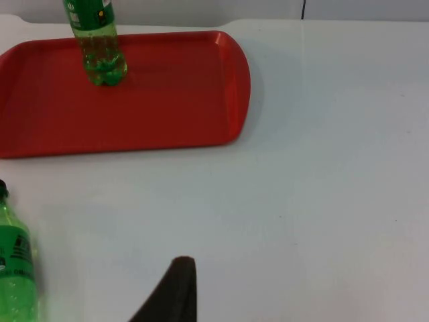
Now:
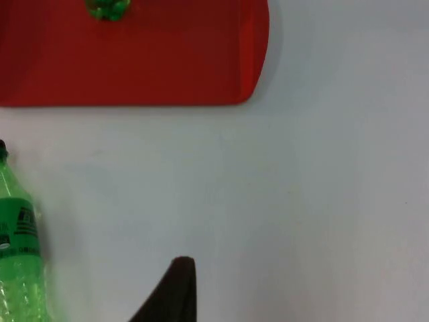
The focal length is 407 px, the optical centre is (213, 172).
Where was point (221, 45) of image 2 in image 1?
[209, 98]
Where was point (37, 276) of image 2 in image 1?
[29, 299]
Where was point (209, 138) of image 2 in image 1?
[202, 173]
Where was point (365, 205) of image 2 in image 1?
[358, 222]
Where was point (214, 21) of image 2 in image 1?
[201, 81]
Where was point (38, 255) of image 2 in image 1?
[32, 281]
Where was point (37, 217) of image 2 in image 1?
[33, 253]
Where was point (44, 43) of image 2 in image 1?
[48, 106]
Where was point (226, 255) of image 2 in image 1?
[224, 277]
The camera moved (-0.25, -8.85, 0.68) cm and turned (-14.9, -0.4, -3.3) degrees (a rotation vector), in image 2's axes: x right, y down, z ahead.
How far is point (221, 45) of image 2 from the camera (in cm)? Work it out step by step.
In image 1: (209, 98)
Lens distortion: small
Without the rotation = (209, 98) rotated by (14.9, 0.4, 3.3) degrees = (220, -20)
Disparity in y = -20 - 45 = -65 px
Pixels from centre = -20 - 172 = -192 px
Depth = (focal length * move down - pixels from centre * move ahead) / disparity = (407 * (-8.85) - (-192) * 0.68) / (-65) = (-3601.95 - (-130.56)) / (-65) = -3471.39 / (-65) = 53.4 cm
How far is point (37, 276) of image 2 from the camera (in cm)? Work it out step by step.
In image 1: (29, 299)
Lens distortion: small
Without the rotation = (29, 299) rotated by (14.9, 0.4, 3.3) degrees = (36, 179)
Disparity in y = 179 - 276 = -97 px
Pixels from centre = 179 - 172 = 7 px
Depth = (focal length * move down - pixels from centre * move ahead) / disparity = (407 * (-8.85) - 7 * 0.68) / (-97) = (-3601.95 - 4.76) / (-97) = -3606.71 / (-97) = 37.2 cm
